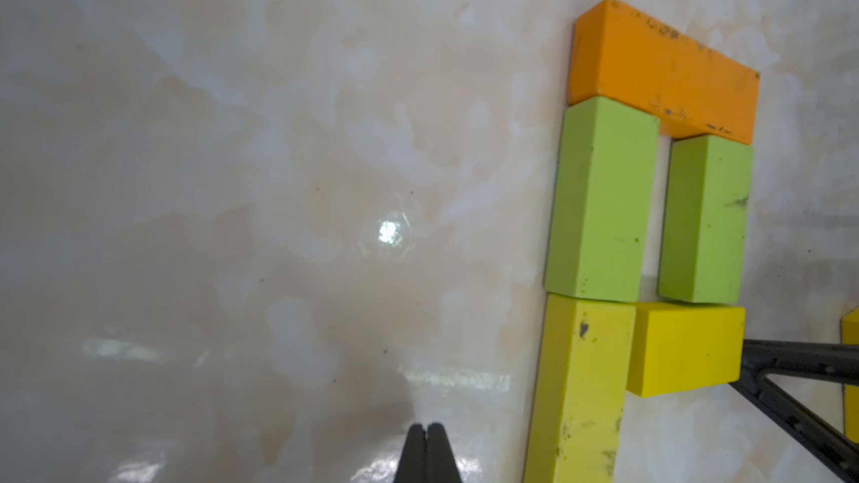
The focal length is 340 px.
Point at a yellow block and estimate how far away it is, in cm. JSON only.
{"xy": [588, 328], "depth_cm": 11.0}
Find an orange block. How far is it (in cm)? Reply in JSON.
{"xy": [639, 63], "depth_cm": 11.1}
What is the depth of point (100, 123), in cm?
7.3
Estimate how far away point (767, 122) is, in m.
0.17
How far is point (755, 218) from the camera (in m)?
0.17
